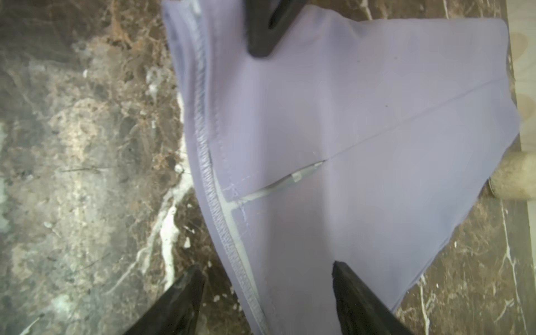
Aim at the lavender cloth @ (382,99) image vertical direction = up
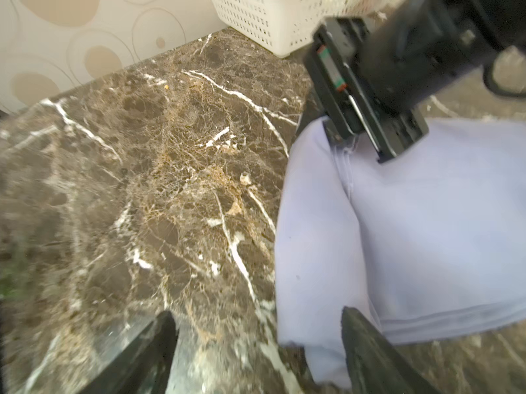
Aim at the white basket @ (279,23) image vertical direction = up
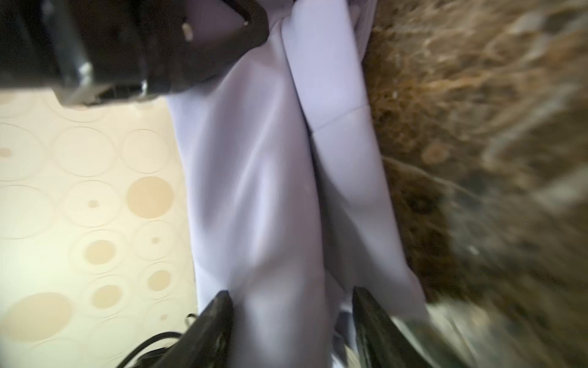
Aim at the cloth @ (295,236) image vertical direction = up
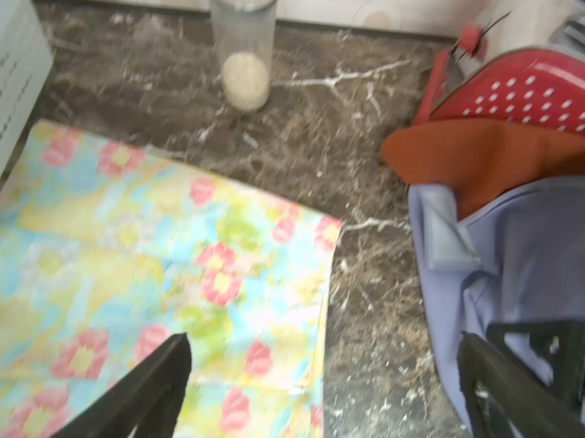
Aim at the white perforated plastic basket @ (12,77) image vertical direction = up
